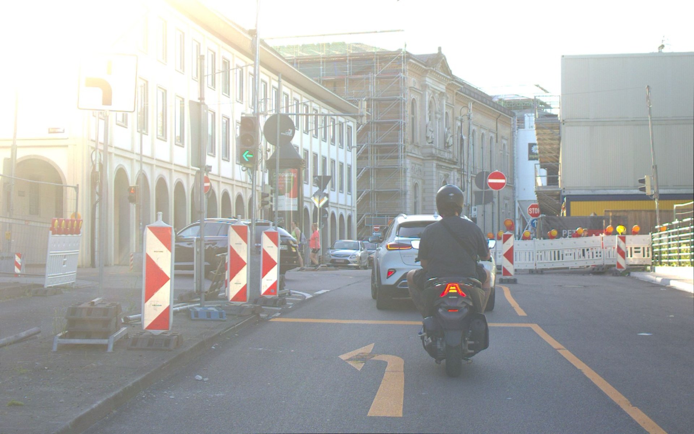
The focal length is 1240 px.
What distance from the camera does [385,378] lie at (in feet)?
36.4

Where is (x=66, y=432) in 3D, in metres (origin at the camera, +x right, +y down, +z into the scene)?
(-1.74, 1.36, 7.73)

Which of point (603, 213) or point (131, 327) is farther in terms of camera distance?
point (603, 213)

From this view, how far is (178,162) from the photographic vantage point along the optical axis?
51877 mm

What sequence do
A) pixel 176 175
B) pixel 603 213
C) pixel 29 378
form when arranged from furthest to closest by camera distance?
pixel 176 175, pixel 603 213, pixel 29 378

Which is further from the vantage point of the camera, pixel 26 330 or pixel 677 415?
pixel 26 330

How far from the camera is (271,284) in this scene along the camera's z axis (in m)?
19.3

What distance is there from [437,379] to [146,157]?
37632 millimetres

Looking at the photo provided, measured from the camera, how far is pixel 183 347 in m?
11.9

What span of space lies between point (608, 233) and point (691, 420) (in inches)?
1386

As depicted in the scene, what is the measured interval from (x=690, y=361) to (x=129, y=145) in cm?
3512

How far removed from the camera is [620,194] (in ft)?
175

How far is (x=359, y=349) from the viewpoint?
43.8ft

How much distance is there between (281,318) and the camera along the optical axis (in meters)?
17.0

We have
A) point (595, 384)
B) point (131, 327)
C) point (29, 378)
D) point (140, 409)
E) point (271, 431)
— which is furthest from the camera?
point (131, 327)

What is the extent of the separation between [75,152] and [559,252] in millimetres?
16603

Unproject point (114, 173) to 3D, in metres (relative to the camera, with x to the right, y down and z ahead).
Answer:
(-8.32, -1.40, 44.72)

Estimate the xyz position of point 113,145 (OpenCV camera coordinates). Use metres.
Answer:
(-8.16, -2.36, 43.67)

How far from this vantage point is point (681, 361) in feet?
41.9

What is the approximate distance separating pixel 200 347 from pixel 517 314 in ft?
25.1

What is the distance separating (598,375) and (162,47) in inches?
1602

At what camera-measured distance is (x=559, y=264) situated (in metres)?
39.9

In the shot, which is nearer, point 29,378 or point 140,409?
point 140,409
